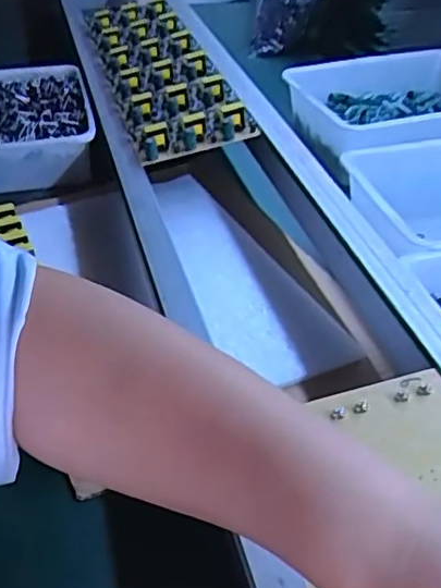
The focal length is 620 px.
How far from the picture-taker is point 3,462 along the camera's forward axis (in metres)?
0.243

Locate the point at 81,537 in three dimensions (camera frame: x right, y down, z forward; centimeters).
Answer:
(-8.0, 13.9, 33.0)

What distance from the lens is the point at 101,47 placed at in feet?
2.561

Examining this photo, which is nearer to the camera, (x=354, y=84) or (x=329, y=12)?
(x=354, y=84)

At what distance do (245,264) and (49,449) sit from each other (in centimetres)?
31.5

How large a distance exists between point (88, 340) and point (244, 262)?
1.015ft

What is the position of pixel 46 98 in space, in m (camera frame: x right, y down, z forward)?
(-0.195, -0.210, 0.711)

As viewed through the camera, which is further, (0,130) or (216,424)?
(0,130)

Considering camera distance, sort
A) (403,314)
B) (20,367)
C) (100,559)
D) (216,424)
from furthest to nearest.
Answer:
(403,314)
(100,559)
(20,367)
(216,424)

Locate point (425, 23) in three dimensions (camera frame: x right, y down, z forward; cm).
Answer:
(24.5, -32.0, 85.2)

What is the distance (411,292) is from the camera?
1.283ft

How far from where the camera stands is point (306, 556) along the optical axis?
0.596ft

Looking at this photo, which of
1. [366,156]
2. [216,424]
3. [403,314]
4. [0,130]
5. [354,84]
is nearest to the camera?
[216,424]

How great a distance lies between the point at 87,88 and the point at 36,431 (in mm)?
554

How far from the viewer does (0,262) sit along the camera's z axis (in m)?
0.243

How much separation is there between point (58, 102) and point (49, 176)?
0.362ft

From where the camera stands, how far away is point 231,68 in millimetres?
679

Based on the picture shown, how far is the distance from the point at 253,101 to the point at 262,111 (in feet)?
0.050

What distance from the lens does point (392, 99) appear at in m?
0.762

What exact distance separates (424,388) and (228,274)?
22.3 cm

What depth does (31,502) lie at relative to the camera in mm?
333

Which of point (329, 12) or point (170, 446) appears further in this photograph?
point (329, 12)

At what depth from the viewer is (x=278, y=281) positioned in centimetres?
50.1
